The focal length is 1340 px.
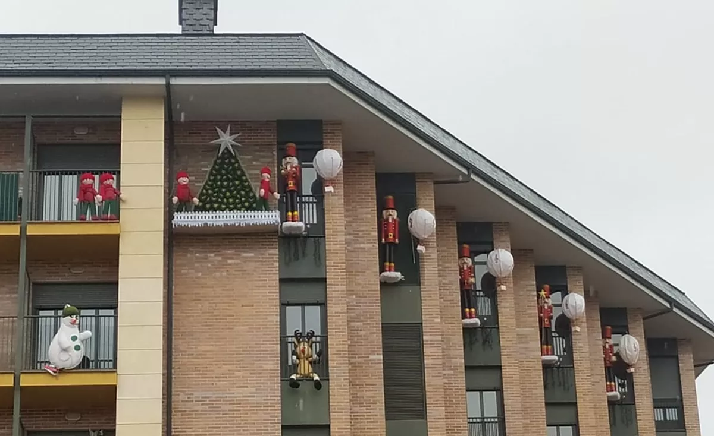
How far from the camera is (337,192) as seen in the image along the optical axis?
27.0 metres

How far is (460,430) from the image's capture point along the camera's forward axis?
2878 cm

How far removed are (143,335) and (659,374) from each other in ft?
56.9

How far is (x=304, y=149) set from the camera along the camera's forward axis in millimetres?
27281

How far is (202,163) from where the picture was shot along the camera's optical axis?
26.9m

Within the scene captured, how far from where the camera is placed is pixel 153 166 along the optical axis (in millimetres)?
25766

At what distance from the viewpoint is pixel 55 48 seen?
26797 millimetres

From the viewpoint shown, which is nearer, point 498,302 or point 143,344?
point 143,344

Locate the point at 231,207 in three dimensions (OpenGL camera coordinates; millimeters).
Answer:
(-2437, 214, -26125)

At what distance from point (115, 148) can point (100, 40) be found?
227 cm

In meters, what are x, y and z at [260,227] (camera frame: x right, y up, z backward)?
(-1.87, -0.18, -26.19)

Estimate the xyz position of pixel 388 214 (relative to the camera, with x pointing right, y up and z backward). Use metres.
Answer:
(0.67, 0.07, -28.25)

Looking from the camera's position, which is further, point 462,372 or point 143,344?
point 462,372

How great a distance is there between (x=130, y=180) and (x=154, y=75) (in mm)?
2066

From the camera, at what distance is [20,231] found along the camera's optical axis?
81.9 feet

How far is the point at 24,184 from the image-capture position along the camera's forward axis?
25562 millimetres

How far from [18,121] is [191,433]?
716cm

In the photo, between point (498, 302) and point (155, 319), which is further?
point (498, 302)

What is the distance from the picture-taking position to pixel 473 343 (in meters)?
30.3

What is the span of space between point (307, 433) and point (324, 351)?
1613 millimetres

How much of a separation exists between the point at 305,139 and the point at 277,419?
5.77m
